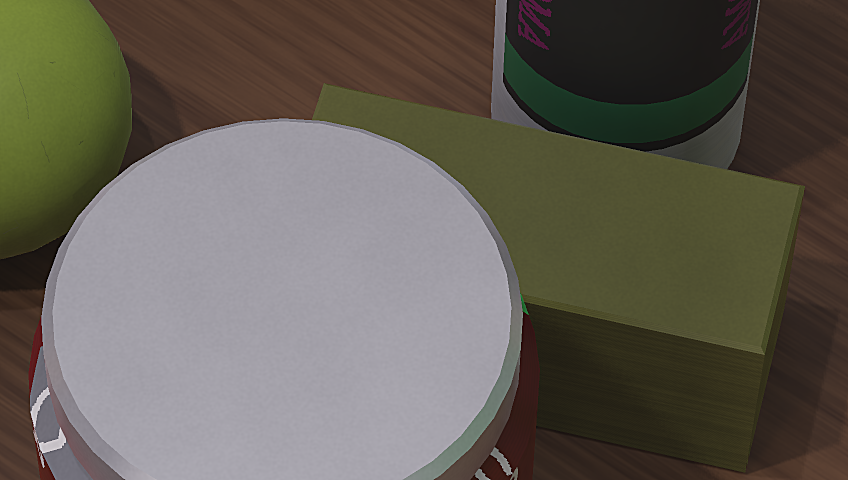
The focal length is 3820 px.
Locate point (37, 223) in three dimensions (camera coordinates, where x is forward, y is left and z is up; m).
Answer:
(0.763, 0.077, 0.003)

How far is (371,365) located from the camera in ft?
2.076

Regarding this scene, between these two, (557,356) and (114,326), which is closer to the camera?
(114,326)

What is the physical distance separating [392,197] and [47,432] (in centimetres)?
7.1

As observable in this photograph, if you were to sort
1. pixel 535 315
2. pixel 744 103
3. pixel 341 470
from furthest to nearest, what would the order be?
pixel 744 103 > pixel 535 315 > pixel 341 470

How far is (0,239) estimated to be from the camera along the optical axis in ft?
2.505

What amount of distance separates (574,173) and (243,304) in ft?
0.417

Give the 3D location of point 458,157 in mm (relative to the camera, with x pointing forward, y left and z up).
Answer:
(750, -7, 16)

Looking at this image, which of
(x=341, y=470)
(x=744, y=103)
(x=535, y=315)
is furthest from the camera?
(x=744, y=103)

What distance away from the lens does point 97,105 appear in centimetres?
76.1

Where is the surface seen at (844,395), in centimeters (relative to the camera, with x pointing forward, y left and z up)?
(77.7, -8.5, -3.2)

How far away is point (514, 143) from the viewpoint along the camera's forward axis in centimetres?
75.2

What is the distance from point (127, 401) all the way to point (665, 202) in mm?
155

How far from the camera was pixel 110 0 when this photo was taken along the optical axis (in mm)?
829

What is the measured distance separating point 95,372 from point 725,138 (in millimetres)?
199

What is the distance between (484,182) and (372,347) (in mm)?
118

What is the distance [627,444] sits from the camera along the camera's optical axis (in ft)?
2.519

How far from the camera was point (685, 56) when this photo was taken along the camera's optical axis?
0.748 metres

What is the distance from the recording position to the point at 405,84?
81.8cm

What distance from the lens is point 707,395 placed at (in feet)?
2.444

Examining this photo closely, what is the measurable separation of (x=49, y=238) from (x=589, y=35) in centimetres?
11.9

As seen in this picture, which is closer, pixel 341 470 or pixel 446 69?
pixel 341 470

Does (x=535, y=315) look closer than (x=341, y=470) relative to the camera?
No
